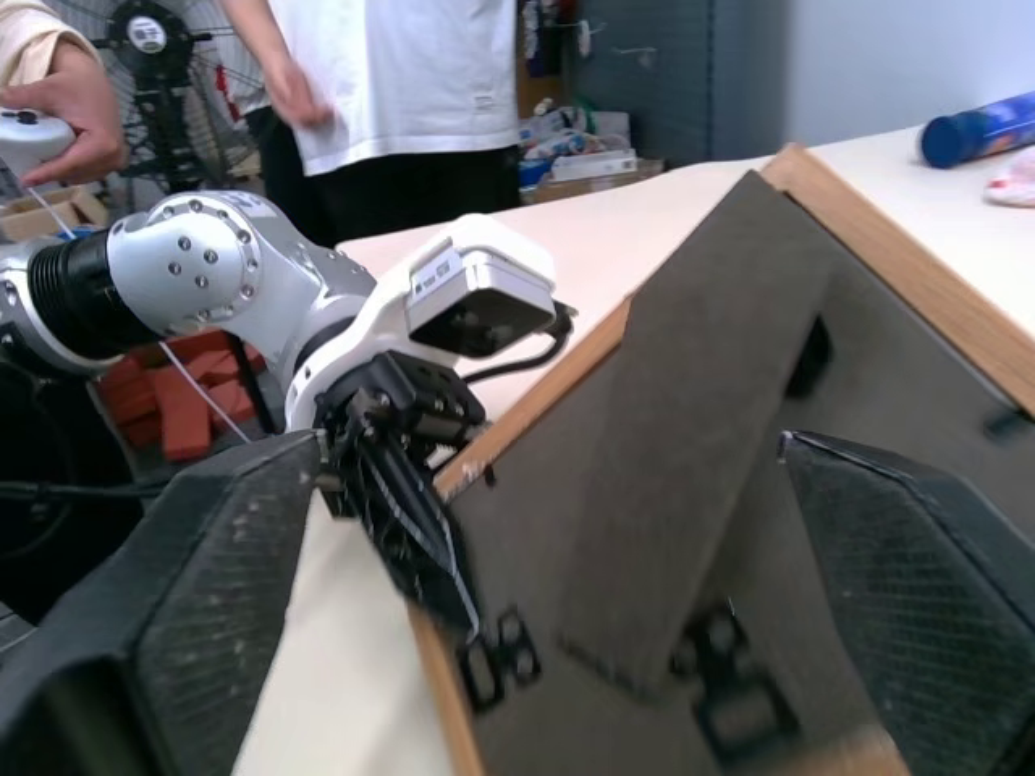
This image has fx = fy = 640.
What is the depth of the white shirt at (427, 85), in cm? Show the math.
True span ≈ 28.6 cm
Edge pixels: (314, 87), (514, 84)
Span in pixels = √((514 − 314)² + (87 − 84)²) = 200 px
Distance from the camera = focal length × true span ÷ span in pixels = 640 × 28.6 ÷ 200 = 91.5 cm
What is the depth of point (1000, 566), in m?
0.061
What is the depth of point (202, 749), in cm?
6.2
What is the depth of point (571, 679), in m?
0.155
